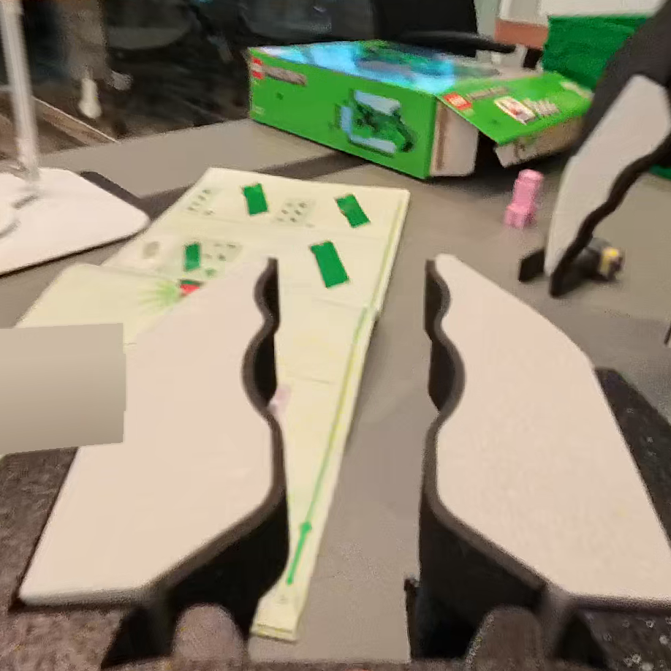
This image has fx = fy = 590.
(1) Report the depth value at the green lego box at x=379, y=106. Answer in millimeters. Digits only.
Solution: 539
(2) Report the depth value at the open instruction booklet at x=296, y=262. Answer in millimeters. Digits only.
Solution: 392
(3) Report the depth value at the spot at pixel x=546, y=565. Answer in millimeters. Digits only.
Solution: 66
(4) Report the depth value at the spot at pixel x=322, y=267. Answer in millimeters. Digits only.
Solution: 387
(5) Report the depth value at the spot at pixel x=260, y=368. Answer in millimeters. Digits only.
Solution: 100
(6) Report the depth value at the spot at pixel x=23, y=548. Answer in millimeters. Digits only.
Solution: 69
